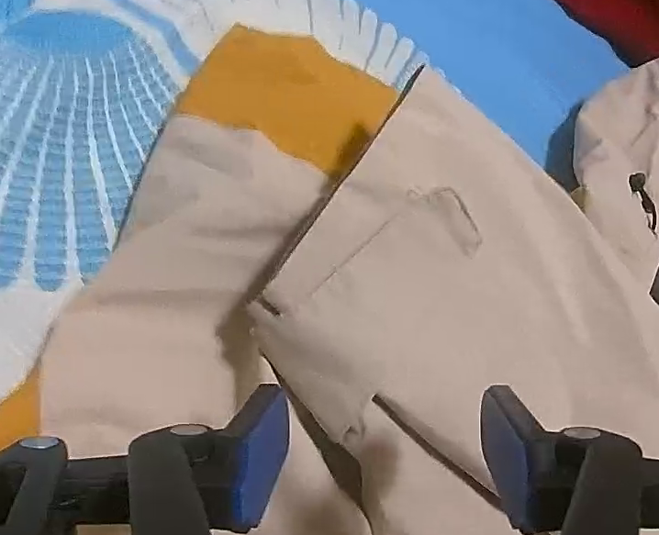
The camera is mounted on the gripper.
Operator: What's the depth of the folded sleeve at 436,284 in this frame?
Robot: Depth: 20.7cm.
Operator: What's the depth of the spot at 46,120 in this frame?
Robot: Depth: 24.4cm.
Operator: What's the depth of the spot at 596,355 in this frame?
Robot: Depth: 22.2cm.
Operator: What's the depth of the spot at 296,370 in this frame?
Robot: Depth: 19.2cm.
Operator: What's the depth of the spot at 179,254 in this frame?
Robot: Depth: 23.2cm.
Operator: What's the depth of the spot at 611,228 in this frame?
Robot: Depth: 33.9cm.
